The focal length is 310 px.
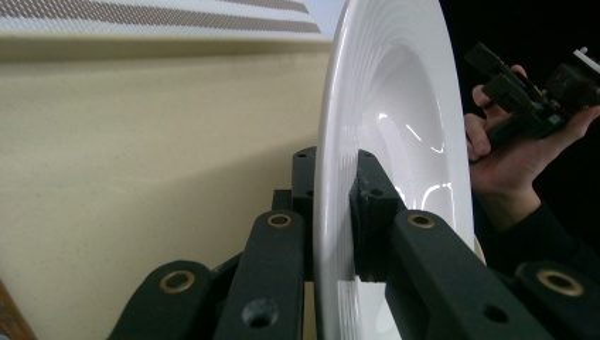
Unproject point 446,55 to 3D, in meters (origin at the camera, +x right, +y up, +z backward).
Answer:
(0.088, 0.069, -0.184)

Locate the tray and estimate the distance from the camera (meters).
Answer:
(142, 142), 0.128 meters

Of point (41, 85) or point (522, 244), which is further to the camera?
point (522, 244)

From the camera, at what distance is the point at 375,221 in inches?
3.13

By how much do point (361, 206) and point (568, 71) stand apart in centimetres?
41.5

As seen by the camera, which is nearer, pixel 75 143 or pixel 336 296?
pixel 336 296

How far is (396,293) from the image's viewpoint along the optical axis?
0.07 metres

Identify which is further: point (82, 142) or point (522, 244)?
point (522, 244)

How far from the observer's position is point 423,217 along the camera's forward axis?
7.6 cm

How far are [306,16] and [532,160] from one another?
12.49 inches

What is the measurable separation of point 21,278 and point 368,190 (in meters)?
0.10

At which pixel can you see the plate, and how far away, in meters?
(395, 106), 0.177 meters

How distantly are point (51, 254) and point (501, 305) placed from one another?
11.9 centimetres

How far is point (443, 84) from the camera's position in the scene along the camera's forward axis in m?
0.18

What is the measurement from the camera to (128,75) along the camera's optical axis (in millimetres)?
133

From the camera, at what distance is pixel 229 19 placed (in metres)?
0.20

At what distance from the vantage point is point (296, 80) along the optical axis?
22.7 centimetres

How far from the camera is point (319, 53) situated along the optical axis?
264 mm

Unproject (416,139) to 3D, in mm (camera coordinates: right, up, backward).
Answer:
(71, 19, -186)
